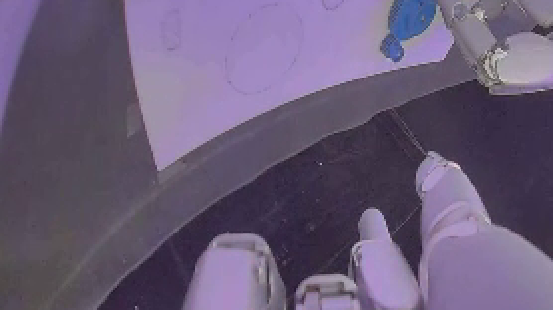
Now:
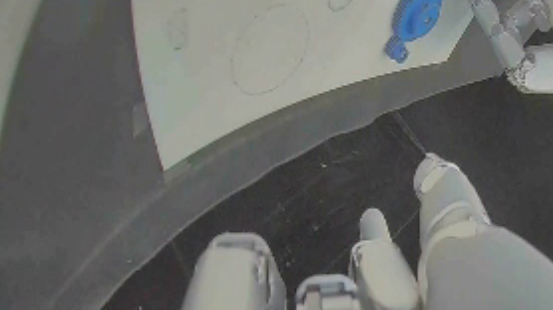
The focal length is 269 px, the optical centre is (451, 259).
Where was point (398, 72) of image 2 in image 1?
[395, 70]
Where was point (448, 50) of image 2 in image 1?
[444, 49]
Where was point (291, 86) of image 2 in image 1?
[286, 85]
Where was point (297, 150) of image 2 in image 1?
[292, 149]
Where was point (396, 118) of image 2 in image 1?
[394, 116]
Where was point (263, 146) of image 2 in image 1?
[258, 145]
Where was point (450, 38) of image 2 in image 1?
[446, 37]
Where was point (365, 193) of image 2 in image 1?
[362, 192]
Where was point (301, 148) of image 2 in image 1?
[296, 147]
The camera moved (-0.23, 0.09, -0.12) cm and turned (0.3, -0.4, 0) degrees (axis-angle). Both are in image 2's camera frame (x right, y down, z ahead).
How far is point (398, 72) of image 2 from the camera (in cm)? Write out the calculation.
Same point in image 1: (395, 70)
Lens distortion: too large to triangulate
Depth by eye: about 32.7 cm
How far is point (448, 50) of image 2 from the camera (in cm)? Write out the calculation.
Same point in image 1: (444, 49)
Lens distortion: too large to triangulate
Depth by eye: about 38.5 cm
